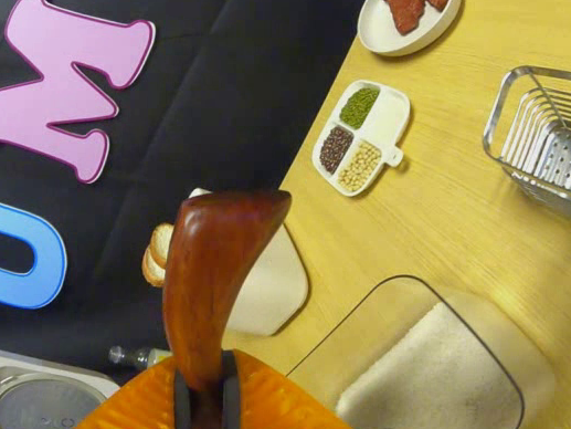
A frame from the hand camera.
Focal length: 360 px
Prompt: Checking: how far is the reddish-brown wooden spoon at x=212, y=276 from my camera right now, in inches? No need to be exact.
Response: 4

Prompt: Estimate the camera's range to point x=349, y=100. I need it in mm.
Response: 519

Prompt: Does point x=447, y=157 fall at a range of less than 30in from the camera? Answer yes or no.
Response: yes

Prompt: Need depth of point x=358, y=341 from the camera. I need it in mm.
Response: 381

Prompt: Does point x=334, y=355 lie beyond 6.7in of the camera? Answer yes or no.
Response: yes

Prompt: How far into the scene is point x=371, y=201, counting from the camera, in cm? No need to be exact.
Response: 45

